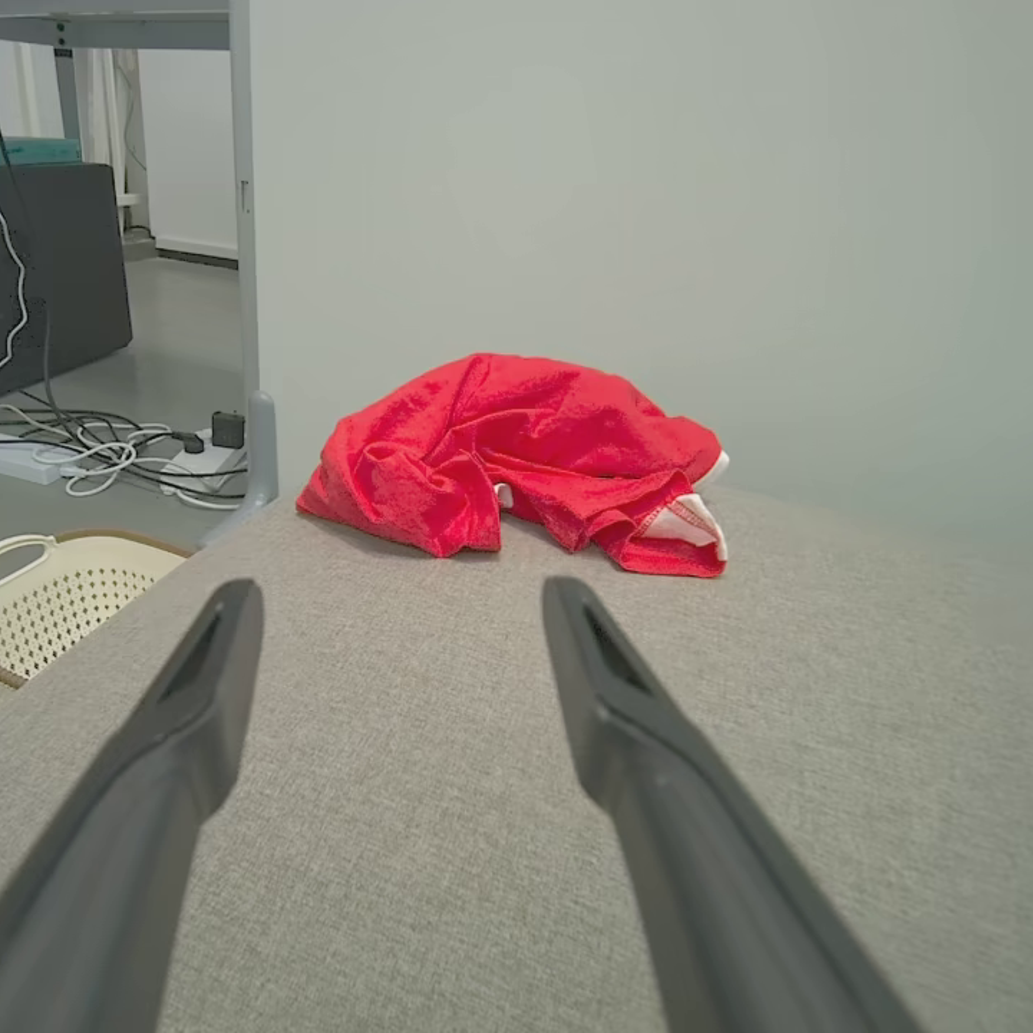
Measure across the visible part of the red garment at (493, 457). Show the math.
Physical span ≈ 24.4 cm
Endpoints: (326, 444), (707, 474)
Span in pixels = √((707 − 326)² + (474 − 444)²) = 382 px
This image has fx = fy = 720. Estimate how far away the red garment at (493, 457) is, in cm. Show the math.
Depth = focal length × physical span / span in pixels = 720 × 24.4 / 382 = 46.0 cm
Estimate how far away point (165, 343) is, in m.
2.08
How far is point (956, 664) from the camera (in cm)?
31.9
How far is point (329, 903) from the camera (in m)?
0.22
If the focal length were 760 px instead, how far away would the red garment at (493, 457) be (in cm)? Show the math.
Depth = focal length × physical span / span in pixels = 760 × 24.4 / 382 = 48.5 cm
